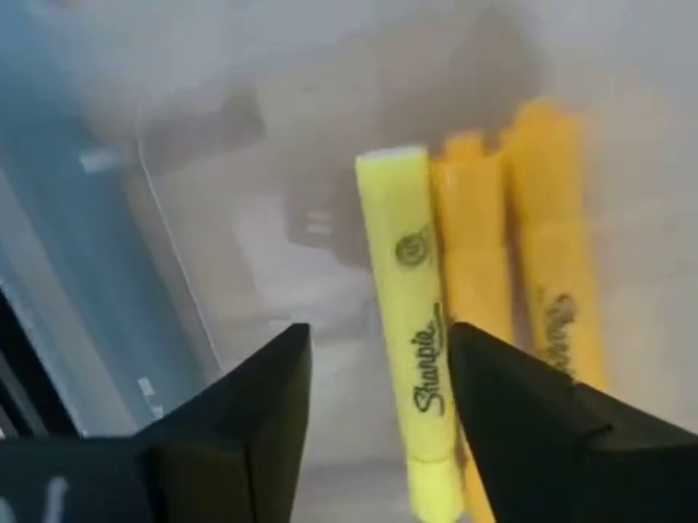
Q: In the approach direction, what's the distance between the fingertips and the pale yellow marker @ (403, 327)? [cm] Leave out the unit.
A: 1.8
